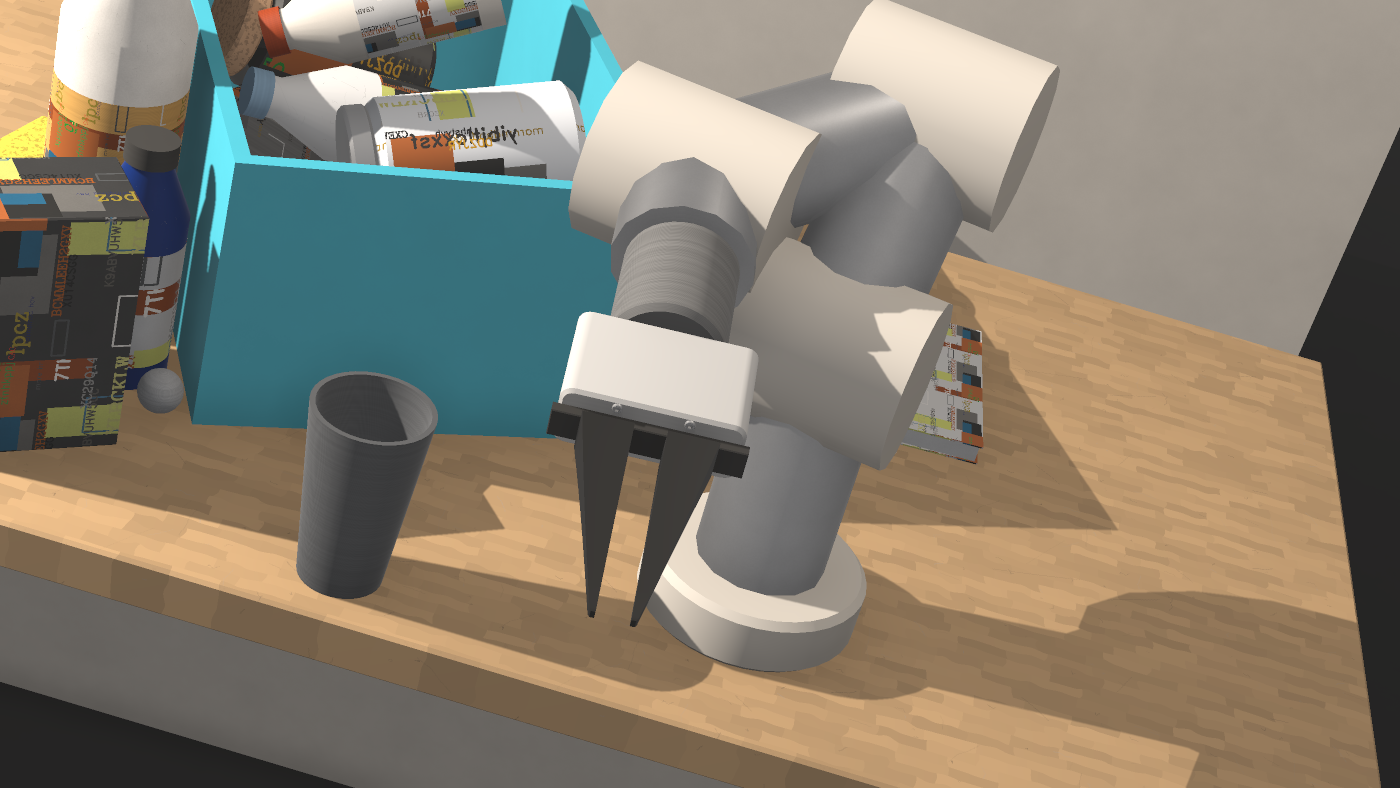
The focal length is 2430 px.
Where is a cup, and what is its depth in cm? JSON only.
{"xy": [359, 478], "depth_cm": 122.8}
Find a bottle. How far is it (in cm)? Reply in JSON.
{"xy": [372, 25], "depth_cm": 149.4}
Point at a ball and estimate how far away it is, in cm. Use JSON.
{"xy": [160, 390], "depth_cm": 136.0}
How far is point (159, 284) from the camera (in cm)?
135.7
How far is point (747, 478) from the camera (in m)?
1.28
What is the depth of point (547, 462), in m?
1.43
